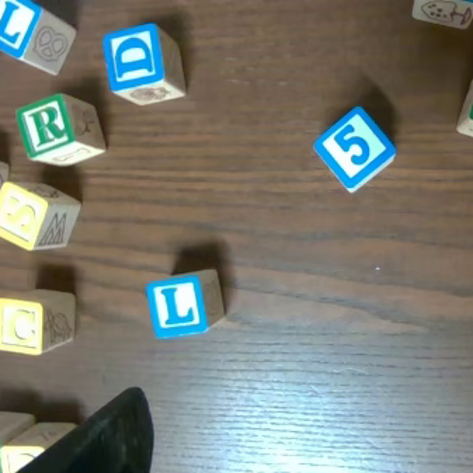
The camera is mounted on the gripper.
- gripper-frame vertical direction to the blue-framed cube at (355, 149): up
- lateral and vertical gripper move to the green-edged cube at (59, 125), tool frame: 131 mm left / 32 mm up
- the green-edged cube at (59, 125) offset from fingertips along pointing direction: 174 mm
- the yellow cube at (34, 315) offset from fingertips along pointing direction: 142 mm
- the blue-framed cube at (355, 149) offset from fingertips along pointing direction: 148 mm
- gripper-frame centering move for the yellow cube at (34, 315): 151 mm left / 67 mm down
